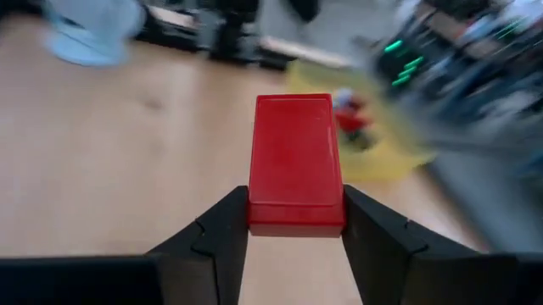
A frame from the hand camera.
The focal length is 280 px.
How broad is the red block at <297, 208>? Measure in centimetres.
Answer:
about 3.3 cm
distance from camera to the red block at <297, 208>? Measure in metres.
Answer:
about 0.096 m
